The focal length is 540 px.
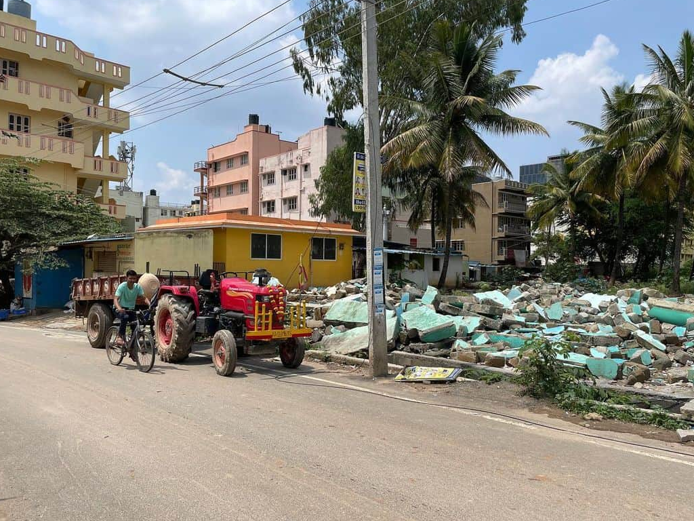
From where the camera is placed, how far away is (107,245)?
24908mm

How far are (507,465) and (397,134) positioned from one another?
26620mm

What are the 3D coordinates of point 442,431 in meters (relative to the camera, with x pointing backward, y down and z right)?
(-6.37, 2.00, 1.12)

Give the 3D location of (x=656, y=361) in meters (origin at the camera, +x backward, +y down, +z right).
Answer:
(-10.56, 1.97, 6.02)

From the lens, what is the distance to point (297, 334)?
1022 centimetres

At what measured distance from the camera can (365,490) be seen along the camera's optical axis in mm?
4521

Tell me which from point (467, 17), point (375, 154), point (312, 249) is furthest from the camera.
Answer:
point (467, 17)

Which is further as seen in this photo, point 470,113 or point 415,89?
point 415,89

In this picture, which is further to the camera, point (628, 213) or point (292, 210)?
point (292, 210)

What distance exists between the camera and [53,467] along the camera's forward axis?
5.02 m

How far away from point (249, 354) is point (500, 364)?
4.69 m

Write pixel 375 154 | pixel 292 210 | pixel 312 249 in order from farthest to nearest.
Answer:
pixel 292 210 > pixel 312 249 > pixel 375 154

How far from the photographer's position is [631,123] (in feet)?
80.9

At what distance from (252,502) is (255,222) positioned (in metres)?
17.3

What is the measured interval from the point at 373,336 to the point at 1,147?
104ft

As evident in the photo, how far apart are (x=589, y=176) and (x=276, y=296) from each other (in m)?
27.0

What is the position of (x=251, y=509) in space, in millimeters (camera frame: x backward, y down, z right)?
(-4132, 1889, -730)

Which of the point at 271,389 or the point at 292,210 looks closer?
the point at 271,389

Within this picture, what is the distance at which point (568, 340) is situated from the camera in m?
9.86

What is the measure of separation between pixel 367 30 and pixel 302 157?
37733 mm

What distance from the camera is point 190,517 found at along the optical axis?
3989mm

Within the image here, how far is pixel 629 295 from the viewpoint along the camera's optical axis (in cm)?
1911

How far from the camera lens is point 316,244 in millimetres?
23150
